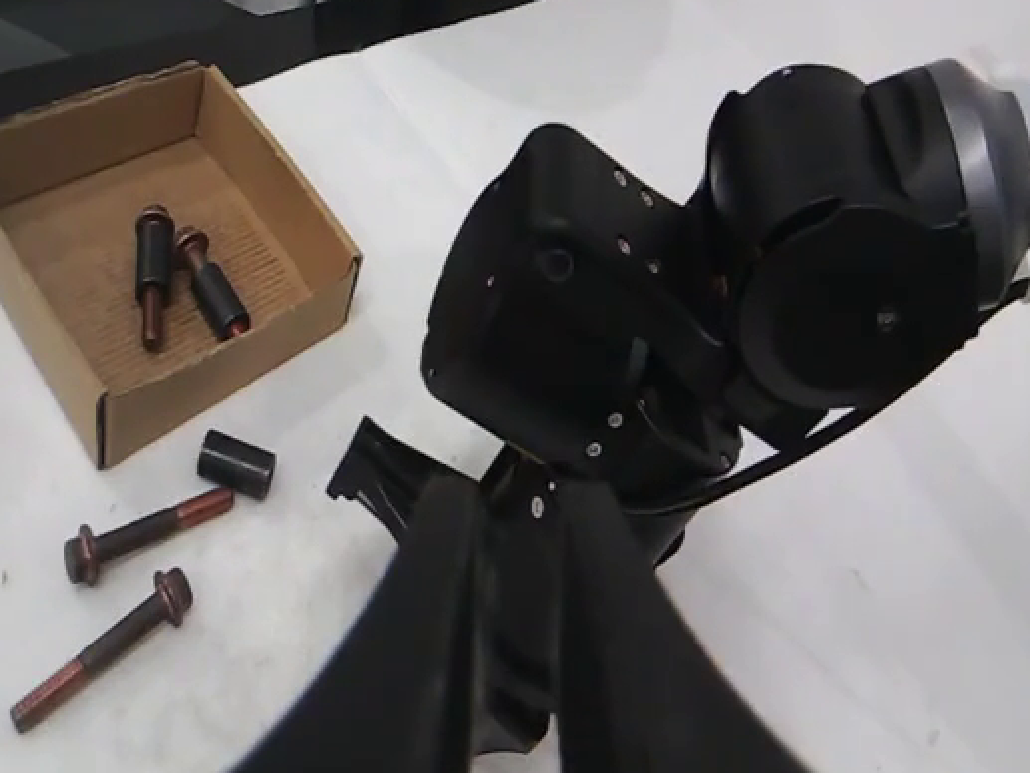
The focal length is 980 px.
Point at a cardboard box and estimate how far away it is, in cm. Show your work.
Pixel: (244, 339)
Endpoints: (10, 317), (284, 153)
Apparent size = sqrt((284 - 10)^2 + (317 - 153)^2) = 319 px
Physical size: about 14.8 cm
Depth = focal length * physical size / apparent size = 980 * 14.8 / 319 = 45.5 cm
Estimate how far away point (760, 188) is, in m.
0.269
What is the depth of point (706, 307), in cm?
28.2
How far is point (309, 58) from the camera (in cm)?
64.4
